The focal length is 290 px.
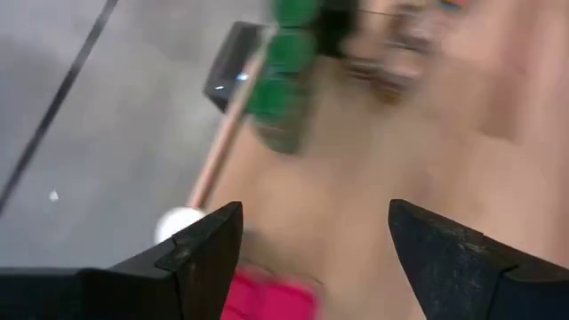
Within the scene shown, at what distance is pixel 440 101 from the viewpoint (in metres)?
0.361

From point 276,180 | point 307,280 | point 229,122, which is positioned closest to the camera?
point 307,280

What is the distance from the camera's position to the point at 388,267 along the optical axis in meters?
0.327

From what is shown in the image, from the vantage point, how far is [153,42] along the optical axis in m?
1.465

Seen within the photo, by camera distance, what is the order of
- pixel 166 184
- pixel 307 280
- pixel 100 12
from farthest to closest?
pixel 100 12 → pixel 166 184 → pixel 307 280

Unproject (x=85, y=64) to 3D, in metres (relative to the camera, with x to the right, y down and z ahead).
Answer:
(-1.066, -0.521, 1.513)

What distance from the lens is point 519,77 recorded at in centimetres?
35.1

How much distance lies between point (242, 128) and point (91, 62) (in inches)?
62.92

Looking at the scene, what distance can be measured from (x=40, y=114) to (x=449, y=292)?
197.3cm

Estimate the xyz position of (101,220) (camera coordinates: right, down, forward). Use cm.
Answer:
(-81.9, 25.9, 126.6)

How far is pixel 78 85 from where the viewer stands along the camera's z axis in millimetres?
1487

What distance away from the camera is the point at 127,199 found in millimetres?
1268

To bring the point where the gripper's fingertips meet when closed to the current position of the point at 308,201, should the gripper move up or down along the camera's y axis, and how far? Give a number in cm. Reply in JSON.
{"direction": "down", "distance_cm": 2.3}

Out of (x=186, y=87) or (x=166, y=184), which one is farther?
(x=186, y=87)

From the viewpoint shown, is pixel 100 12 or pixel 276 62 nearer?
pixel 276 62

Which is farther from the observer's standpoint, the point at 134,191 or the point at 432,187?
the point at 134,191

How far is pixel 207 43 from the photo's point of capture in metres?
1.398

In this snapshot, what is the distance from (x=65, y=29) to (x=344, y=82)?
195.5 centimetres

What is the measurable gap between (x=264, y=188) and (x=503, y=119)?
0.978ft

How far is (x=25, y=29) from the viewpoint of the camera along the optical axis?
5.508ft

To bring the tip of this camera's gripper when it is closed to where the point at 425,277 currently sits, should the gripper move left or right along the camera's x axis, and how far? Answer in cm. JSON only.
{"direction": "right", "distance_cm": 3.0}

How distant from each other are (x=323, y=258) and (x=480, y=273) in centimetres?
24.9

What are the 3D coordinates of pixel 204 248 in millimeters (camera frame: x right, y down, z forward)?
(-20, 21, 70)

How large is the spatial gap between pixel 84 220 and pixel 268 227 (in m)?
1.329

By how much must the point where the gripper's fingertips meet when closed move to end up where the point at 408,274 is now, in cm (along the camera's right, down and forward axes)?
(2.9, 1.7, -1.7)

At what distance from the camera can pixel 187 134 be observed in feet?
4.246

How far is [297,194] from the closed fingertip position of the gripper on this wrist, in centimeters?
21.0
